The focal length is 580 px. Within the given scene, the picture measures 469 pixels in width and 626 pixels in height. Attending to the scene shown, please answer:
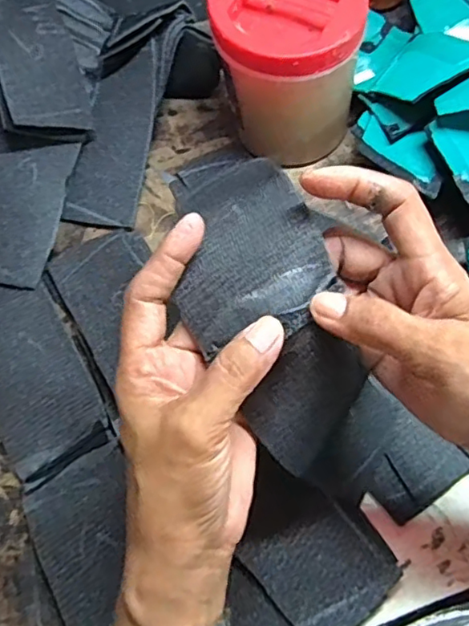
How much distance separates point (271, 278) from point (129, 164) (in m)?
0.31

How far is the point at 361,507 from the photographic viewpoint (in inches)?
14.80

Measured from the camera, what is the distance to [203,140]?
1.828 ft

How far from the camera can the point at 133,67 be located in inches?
21.15

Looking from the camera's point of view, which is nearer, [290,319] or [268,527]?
[290,319]

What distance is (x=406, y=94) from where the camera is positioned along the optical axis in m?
0.44

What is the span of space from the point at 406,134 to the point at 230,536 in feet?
1.14

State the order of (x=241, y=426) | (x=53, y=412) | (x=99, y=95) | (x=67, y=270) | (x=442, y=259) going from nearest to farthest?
(x=442, y=259) → (x=241, y=426) → (x=53, y=412) → (x=67, y=270) → (x=99, y=95)

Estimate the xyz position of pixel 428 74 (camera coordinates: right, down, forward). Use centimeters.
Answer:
(15.2, -18.7, 43.7)

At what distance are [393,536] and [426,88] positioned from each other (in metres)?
0.32

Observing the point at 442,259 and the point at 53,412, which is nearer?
the point at 442,259

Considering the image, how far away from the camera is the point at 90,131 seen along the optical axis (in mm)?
528

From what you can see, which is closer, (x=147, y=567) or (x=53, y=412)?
(x=147, y=567)

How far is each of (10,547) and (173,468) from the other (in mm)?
241

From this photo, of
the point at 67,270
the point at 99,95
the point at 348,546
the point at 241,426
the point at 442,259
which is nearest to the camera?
the point at 442,259

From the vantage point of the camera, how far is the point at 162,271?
0.884 feet

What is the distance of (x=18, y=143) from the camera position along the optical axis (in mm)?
514

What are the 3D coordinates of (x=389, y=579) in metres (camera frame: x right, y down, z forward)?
(0.093, 0.159, 0.345)

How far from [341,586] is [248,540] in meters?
0.06

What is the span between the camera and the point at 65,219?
52.8 cm

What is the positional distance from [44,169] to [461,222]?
0.37 m

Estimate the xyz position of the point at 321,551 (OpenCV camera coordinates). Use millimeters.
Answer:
(54, 145, 354)

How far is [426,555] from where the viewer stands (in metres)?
0.36
